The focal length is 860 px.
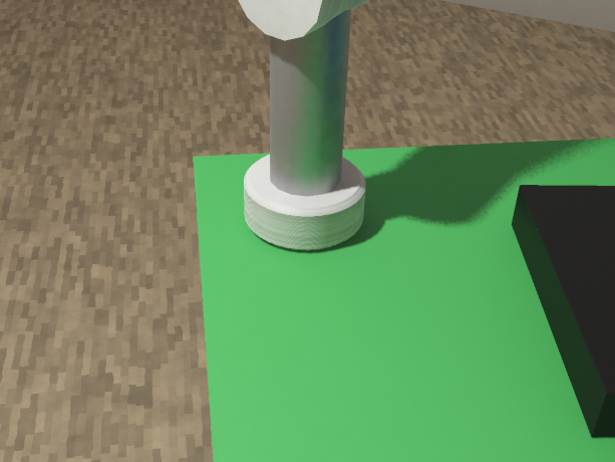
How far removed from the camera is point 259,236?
586 millimetres

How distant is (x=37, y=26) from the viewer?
8.335 ft

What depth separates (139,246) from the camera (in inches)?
67.06

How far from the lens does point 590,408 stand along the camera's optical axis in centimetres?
45.5

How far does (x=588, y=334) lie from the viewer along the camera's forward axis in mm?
468

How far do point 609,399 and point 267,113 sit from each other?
178.3 centimetres

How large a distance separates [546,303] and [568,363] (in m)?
0.05

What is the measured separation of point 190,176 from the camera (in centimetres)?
191.6

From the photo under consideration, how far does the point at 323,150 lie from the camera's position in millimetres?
554

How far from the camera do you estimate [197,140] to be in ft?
6.71

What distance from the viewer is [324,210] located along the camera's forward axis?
0.56 m

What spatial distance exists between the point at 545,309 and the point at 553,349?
32 millimetres

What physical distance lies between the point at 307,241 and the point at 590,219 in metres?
0.19

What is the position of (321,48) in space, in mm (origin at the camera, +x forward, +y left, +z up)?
(512, -8, 108)

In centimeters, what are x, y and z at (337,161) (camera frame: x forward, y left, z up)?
(57.0, -2.0, 4.6)

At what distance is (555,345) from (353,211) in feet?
0.52

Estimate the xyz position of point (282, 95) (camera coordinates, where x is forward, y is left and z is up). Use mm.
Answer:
(536, 16, 84)

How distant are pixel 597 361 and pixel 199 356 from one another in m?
1.07
